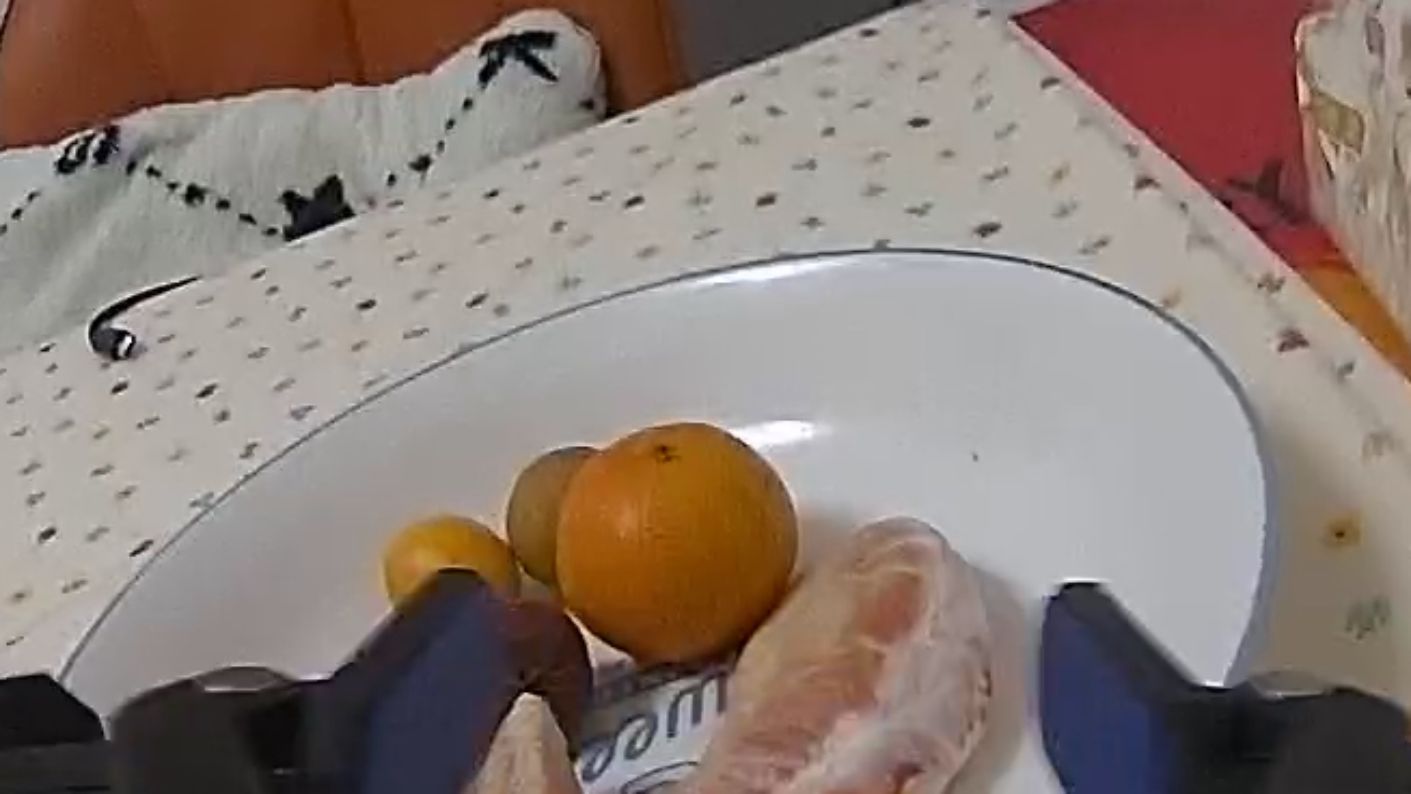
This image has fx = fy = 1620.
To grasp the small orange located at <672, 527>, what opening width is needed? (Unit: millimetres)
40mm.
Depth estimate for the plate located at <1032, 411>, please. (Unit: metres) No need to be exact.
0.27m.
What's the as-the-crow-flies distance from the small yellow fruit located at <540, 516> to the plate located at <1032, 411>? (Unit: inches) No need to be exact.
4in.
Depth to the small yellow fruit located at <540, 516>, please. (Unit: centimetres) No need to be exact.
29cm.
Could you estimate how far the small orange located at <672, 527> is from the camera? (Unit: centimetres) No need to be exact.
26cm.
